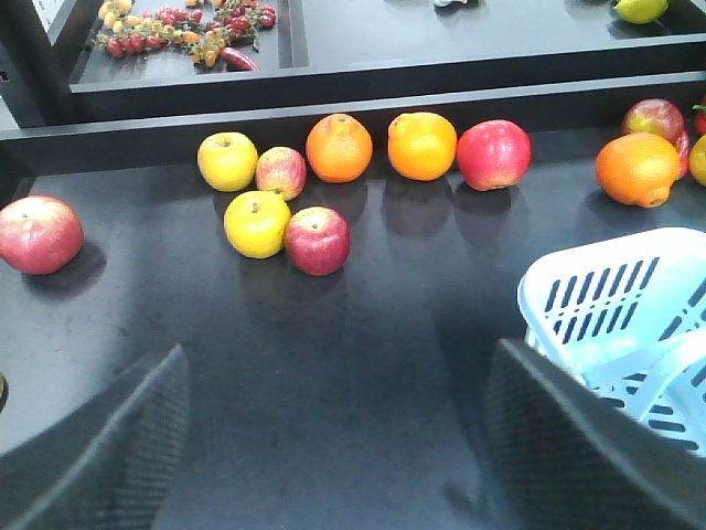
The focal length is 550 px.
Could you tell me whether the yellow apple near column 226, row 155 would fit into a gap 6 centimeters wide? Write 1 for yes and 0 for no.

0

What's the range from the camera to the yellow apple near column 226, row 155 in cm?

70.5

